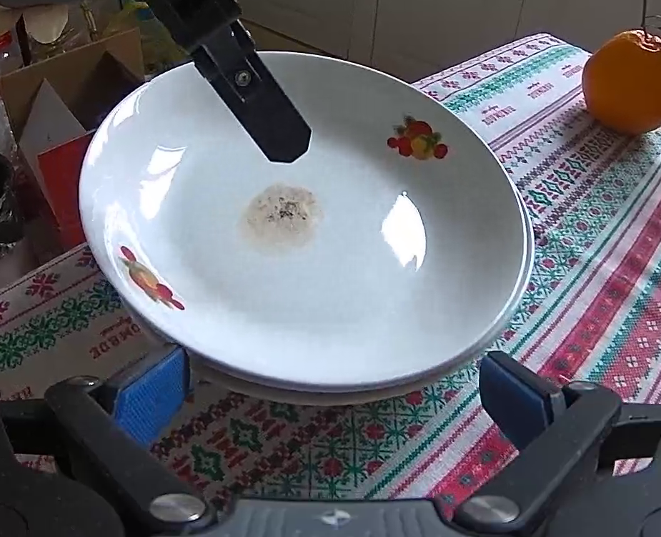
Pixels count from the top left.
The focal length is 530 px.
The range from the camera to the spot at x=626, y=380 is 21.5 centimetres.
Comparing the spot at x=344, y=330 and the spot at x=426, y=142, the more distant object is the spot at x=426, y=142.
The photo places the spot at x=133, y=36 at a depth of 92.8 centimetres.
The depth of the spot at x=522, y=13 is 97.8 centimetres.
Along the camera's viewing axis, the spot at x=206, y=438 is 18.8 centimetres out.
Taking depth into account, the spot at x=206, y=438 and the spot at x=626, y=380 are 18.3 centimetres apart.
The range from the camera to the spot at x=542, y=146 is 33.6 centimetres.
A straight line from the spot at x=133, y=36 to the spot at x=542, y=146 would be 87.9 centimetres long.
